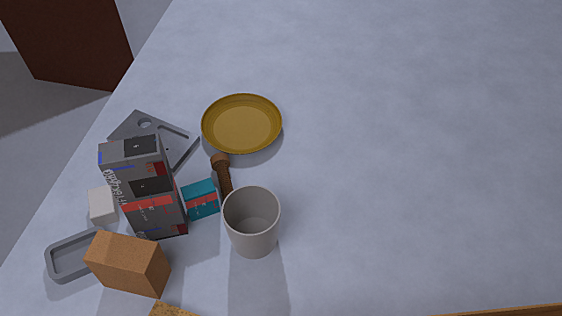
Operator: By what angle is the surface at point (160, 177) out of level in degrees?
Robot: around 90 degrees
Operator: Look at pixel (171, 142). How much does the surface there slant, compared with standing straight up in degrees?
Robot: around 89 degrees
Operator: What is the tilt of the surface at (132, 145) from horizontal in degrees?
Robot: around 0 degrees
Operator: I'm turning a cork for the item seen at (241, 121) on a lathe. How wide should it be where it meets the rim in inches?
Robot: around 5.5 in
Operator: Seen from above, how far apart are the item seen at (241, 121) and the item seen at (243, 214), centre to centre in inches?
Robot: around 8.7 in
